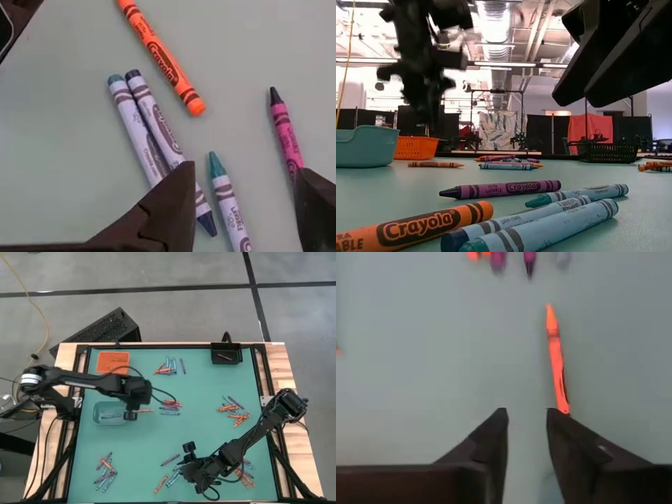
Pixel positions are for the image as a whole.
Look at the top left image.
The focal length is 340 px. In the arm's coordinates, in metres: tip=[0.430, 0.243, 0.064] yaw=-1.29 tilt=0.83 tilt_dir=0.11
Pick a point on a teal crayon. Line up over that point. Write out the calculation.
Teal crayon: at (233, 217)
Going straight down, the gripper lands at: (214, 216)
Error right in the image ≈ 0.008 m
Error up in the image ≈ 0.000 m
Image right, in the arm's axes = (cos(yaw), sin(yaw)) = (cos(-1.29), sin(-1.29)) = (0.277, -0.961)
Image up, in the arm's axes = (-sin(yaw), cos(yaw)) = (0.961, 0.277)
Move = error right × image right + error up × image up = 0.008 × (0.277, -0.961) + 0.000 × (0.961, 0.277) = (0.002, -0.008) m
Target = tip + move = (0.430, 0.243) + (0.002, -0.008) = (0.432, 0.235) m
Distance to move = √(0.002² + (-0.008)²) = 0.008 m
Lined up before the move (within 0.02 m)? 0.008 < 0.02, so yes
